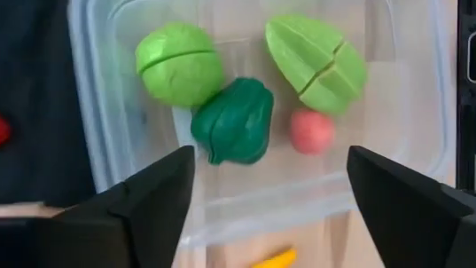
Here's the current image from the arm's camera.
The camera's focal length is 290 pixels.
To grasp the green toy pepper at pixel (232, 120), the gripper must open about 4.8 centimeters.
